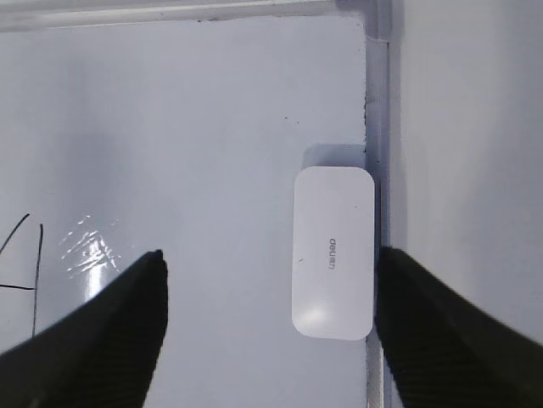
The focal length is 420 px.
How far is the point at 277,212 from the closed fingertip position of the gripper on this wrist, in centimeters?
23.6

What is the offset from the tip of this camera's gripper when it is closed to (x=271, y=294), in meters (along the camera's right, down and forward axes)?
(-0.001, 0.065, 0.236)

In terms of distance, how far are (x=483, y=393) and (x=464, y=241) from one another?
30.0cm

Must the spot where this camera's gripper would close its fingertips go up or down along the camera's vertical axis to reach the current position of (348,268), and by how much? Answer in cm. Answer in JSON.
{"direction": "down", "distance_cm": 3.5}

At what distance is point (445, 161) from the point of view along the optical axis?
34.0 centimetres

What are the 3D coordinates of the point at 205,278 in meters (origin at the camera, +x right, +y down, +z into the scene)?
(-0.060, 0.079, 0.366)

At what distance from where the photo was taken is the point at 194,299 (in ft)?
1.205

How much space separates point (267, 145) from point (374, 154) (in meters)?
0.090

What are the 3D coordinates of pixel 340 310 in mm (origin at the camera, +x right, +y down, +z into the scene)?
(52, 94, 320)

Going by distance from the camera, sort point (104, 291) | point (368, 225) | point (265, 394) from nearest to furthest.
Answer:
point (104, 291) → point (368, 225) → point (265, 394)

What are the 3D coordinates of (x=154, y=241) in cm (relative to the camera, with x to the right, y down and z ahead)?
(-10.6, 4.8, 37.4)

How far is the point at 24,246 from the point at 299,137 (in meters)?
0.277

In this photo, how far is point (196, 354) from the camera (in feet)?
1.201

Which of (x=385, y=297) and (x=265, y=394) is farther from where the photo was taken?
(x=265, y=394)

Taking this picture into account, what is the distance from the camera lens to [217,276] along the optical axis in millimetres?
365

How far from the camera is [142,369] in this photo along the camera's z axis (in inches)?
3.99

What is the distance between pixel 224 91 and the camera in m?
0.366

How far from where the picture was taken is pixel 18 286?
0.389 metres

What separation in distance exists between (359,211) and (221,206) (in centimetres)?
12.1

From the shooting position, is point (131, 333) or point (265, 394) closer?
point (131, 333)

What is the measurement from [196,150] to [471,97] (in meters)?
0.233

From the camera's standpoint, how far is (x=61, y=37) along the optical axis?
1.283 ft

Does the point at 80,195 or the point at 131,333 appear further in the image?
the point at 80,195

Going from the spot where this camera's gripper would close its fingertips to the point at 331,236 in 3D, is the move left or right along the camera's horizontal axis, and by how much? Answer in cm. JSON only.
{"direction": "right", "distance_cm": 4.5}

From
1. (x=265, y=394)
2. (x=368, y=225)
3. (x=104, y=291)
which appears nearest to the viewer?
(x=104, y=291)

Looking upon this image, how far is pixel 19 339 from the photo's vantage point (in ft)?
1.289

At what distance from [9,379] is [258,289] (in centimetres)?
30.2
